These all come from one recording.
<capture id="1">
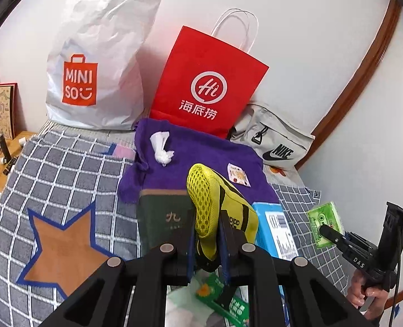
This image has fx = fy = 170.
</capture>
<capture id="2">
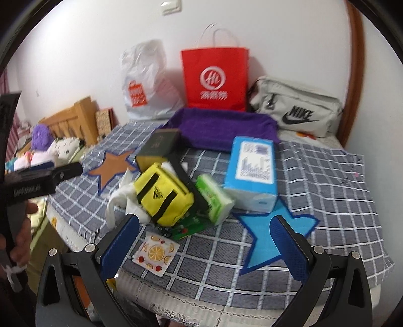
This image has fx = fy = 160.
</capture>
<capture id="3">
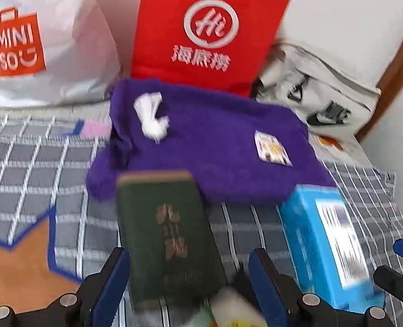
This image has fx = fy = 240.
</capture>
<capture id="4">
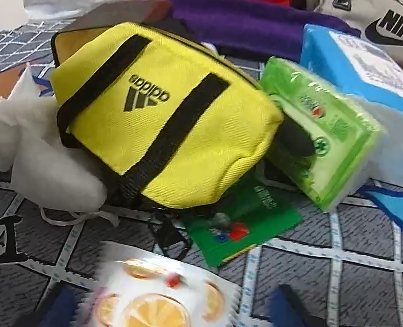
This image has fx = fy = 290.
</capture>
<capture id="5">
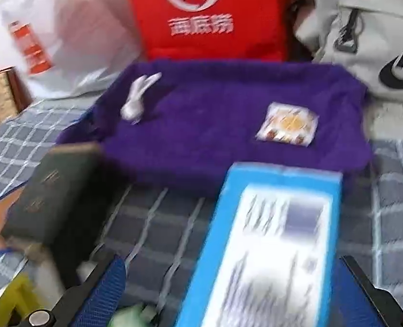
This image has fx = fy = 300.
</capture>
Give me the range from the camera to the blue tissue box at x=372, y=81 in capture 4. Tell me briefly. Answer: Depth: 15.9 cm.
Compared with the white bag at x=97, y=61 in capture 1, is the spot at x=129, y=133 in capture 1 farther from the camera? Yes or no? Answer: Yes.
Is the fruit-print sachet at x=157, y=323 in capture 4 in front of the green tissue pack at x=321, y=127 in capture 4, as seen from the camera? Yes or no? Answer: Yes.
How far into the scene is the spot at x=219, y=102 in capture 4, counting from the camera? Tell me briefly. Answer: Depth: 11.6 cm.
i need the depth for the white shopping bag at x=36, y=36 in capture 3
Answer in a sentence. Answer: It's roughly 21.9 cm from the lens.
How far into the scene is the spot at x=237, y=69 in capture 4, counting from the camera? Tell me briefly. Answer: Roughly 12.8 cm from the viewpoint.
